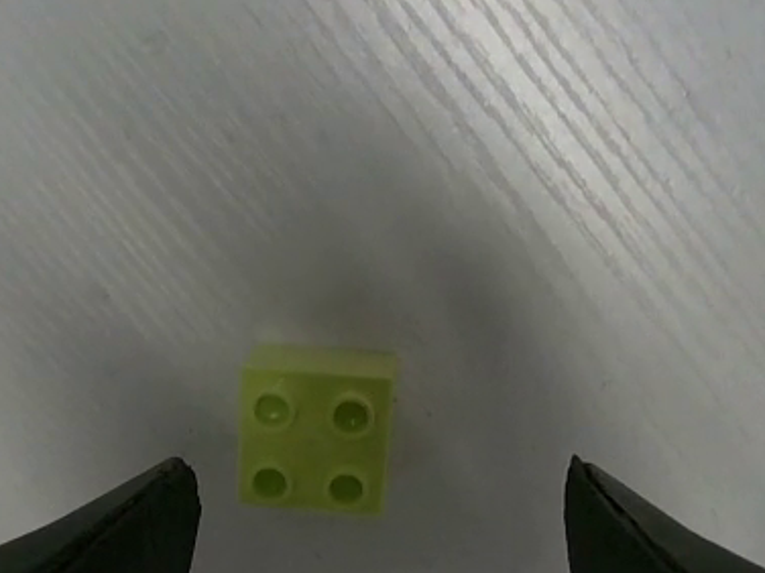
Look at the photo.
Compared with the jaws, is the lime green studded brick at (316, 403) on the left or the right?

Left.

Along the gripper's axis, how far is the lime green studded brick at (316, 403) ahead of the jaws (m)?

0.019 meters.

